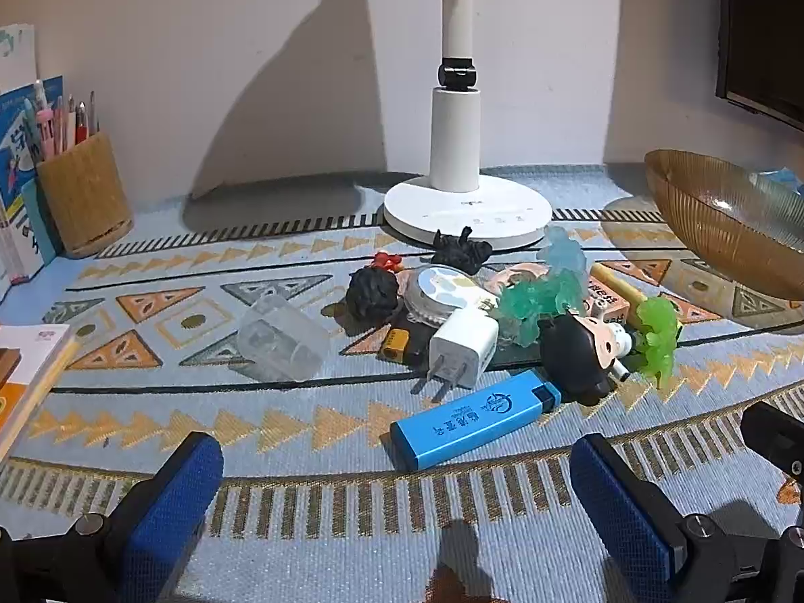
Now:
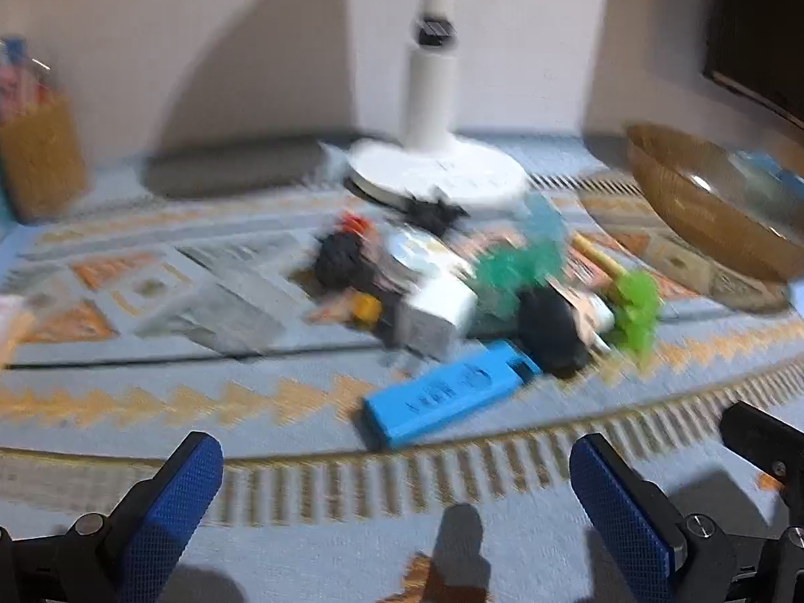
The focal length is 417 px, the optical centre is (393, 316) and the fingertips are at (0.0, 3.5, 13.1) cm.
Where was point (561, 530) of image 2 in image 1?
[579, 546]
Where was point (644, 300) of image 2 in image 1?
[663, 324]
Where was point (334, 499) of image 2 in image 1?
[362, 515]
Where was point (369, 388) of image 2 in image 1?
[399, 415]
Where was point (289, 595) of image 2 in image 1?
out of view
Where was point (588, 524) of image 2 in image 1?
[597, 534]
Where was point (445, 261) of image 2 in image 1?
[472, 295]
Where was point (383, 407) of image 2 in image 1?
[412, 431]
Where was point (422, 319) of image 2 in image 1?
[448, 349]
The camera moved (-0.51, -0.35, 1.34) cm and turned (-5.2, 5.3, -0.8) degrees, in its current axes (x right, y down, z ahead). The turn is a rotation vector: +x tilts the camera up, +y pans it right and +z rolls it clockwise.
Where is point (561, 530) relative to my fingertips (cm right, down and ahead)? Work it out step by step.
In image 1: (579, 546)
Lens distortion: too large to triangulate
Depth by eye: about 13.7 cm
Right of the camera: about 6.5 cm
Down from the camera: about 8.3 cm
From the fingertips = (right, down, depth) - fingertips = (6.5, 8.3, 13.7) - (0.0, 3.5, 13.1) = (6.5, 4.8, 0.6) cm
Would the fingertips close on that exact spot? no
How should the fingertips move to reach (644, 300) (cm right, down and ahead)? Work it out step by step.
In image 1: (663, 324)
Lens distortion: too large to triangulate
Depth by eye: about 19.9 cm
Right of the camera: about 13.8 cm
Down from the camera: about -0.9 cm
From the fingertips = (right, down, depth) - fingertips = (13.8, -0.9, 19.9) - (0.0, 3.5, 13.1) = (13.8, -4.4, 6.8) cm
Would the fingertips close on that exact spot? no
